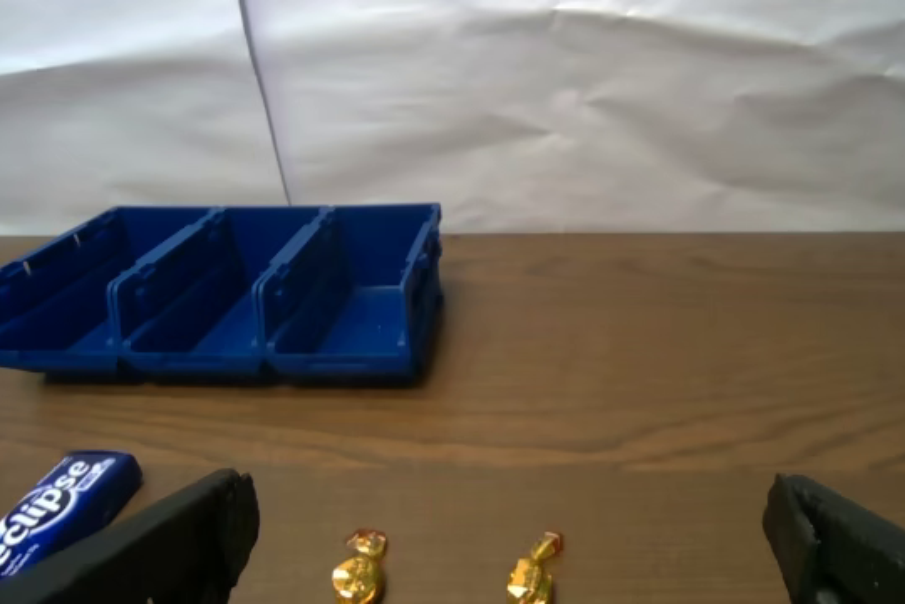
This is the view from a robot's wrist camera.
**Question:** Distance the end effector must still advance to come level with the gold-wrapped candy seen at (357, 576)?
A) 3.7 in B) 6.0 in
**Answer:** A) 3.7 in

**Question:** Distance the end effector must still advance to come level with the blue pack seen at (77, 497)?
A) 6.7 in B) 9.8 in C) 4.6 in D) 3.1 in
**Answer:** C) 4.6 in

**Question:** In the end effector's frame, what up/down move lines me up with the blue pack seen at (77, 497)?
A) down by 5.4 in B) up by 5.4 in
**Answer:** A) down by 5.4 in

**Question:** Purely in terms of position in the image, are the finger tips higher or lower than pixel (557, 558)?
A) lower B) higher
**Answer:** B) higher

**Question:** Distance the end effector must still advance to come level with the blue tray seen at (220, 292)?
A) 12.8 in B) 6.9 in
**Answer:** A) 12.8 in

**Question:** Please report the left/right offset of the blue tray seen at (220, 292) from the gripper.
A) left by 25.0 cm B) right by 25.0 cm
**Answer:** A) left by 25.0 cm

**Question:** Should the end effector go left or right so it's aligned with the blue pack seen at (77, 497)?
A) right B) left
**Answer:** B) left

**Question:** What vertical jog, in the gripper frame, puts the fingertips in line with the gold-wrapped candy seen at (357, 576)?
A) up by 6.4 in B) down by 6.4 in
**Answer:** B) down by 6.4 in

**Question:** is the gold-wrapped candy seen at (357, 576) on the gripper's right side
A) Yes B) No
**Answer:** B) No

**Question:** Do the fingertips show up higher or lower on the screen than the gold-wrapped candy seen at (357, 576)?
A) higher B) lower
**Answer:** A) higher

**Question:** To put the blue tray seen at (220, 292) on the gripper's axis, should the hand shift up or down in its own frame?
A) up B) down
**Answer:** B) down

